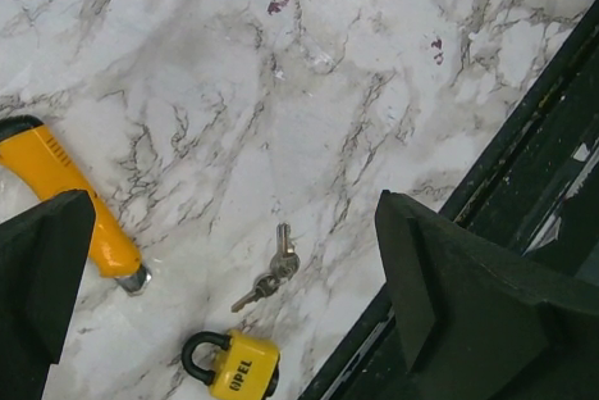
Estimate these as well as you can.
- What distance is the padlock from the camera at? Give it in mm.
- 343 millimetres
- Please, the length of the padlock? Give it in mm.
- 69 millimetres
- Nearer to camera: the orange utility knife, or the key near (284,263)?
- the orange utility knife
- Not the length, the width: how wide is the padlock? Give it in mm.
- 45 millimetres
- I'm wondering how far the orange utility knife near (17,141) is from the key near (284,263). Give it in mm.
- 200 millimetres
